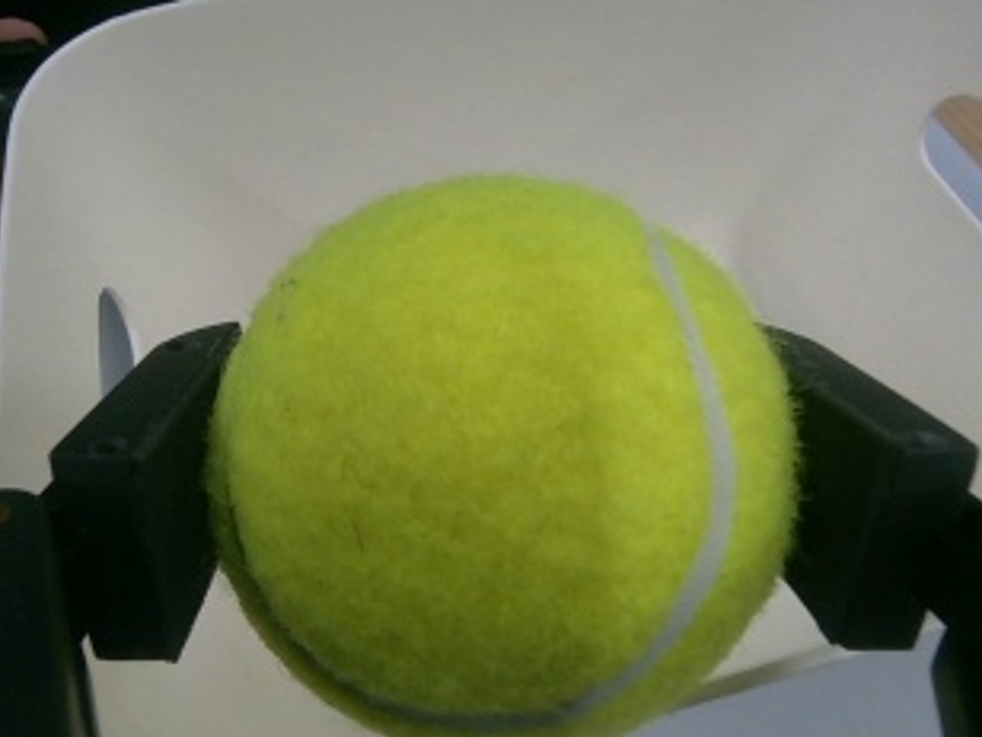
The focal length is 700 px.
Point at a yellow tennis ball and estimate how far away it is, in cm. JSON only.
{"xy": [502, 445], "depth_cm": 6.6}
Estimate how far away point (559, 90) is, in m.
0.23
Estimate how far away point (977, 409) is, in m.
0.22
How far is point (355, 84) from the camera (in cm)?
21.0
